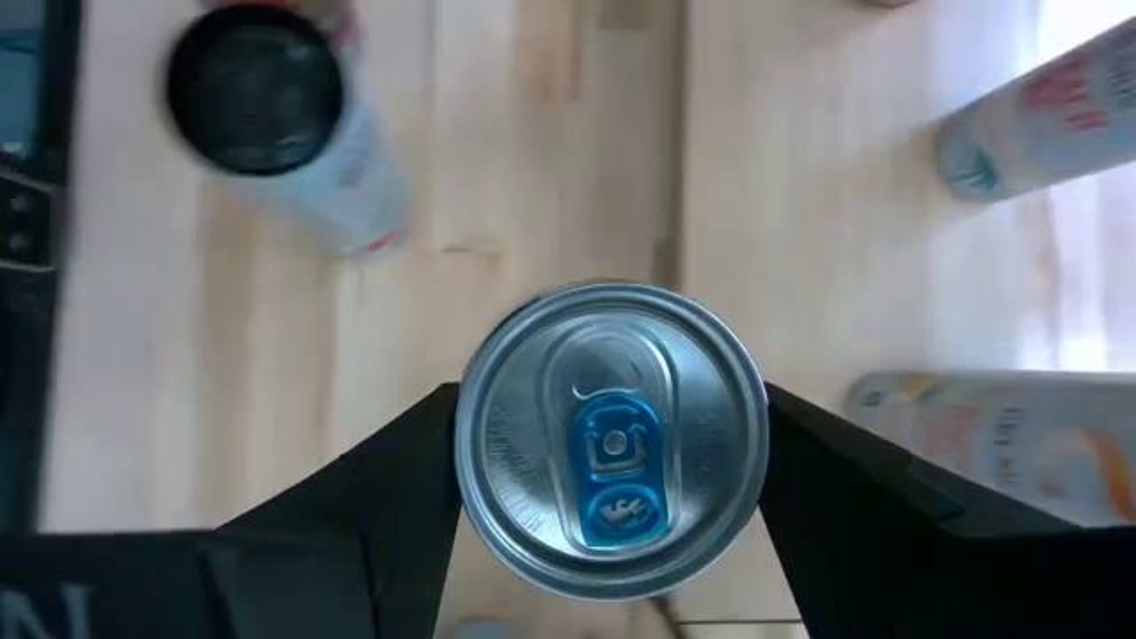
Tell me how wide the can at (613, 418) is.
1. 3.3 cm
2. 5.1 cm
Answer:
2
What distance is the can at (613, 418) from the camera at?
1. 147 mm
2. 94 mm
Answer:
2
